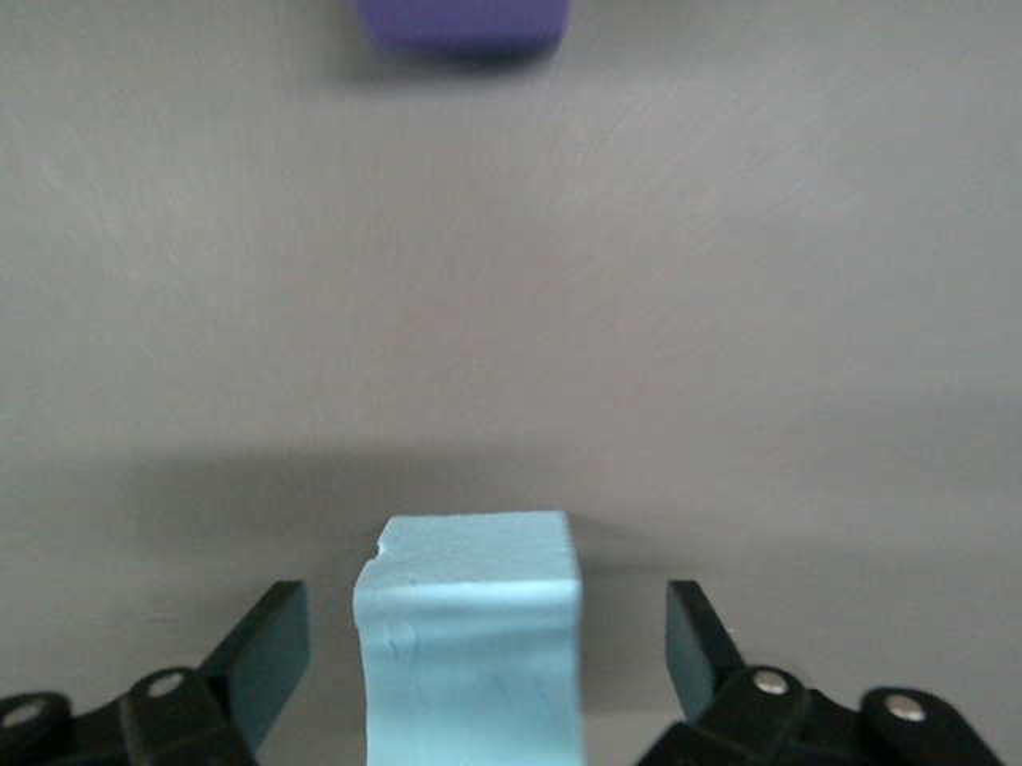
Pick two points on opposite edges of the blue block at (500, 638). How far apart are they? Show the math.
Actual size ≈ 5.5 cm
Endpoints: (360, 642), (580, 637)
Apparent size = √((580 − 360)² + (642 − 637)²) = 220 px
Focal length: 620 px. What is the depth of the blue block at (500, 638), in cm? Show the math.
Depth = focal length × actual size ÷ apparent size = 620 × 5.5 ÷ 220 = 15.5 cm
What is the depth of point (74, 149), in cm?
19.6
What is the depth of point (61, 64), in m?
0.194
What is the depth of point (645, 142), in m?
0.201
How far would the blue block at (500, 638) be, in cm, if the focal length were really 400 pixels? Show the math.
Depth = focal length × actual size ÷ apparent size = 400 × 5.5 ÷ 220 = 10.0 cm
